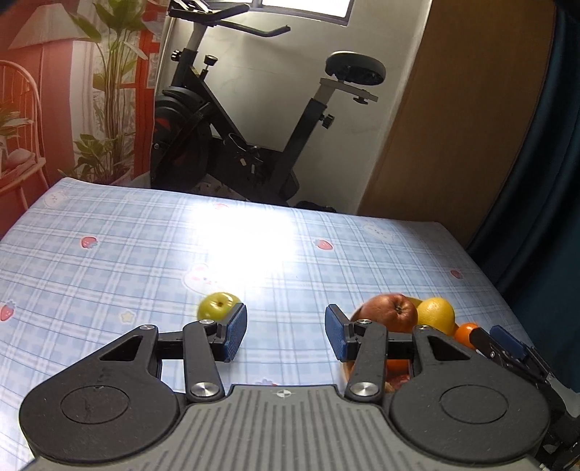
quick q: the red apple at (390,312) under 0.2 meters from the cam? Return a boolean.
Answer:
false
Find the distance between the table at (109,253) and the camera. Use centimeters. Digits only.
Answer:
30.3
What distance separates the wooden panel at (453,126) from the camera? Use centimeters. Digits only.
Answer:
47.2
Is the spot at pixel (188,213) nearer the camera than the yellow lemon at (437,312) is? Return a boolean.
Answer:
false
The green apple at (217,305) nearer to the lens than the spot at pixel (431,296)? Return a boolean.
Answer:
true
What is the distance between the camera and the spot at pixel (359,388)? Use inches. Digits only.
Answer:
2.4
